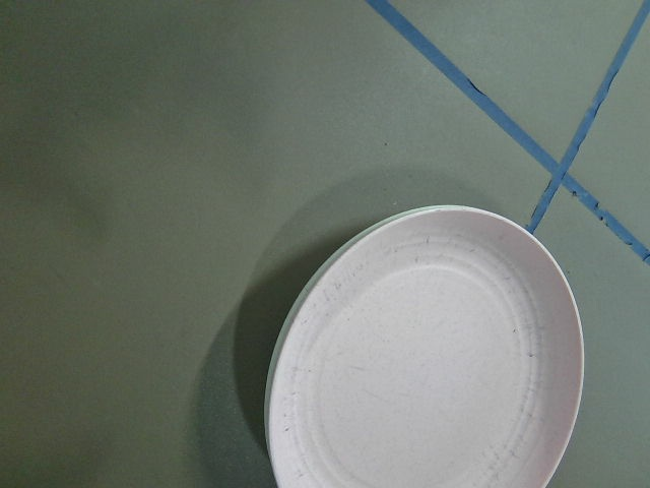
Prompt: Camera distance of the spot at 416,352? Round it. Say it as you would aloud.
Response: thirty-one centimetres

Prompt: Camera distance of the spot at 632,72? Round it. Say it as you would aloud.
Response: thirty-seven centimetres

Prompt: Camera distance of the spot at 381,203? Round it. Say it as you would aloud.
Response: thirty centimetres

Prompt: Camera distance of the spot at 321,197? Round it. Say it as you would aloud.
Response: twenty-nine centimetres

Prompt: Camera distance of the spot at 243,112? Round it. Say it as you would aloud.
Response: twenty-seven centimetres

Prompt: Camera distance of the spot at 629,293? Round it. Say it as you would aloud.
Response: forty centimetres

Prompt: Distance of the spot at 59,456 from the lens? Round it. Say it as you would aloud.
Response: twenty-five centimetres

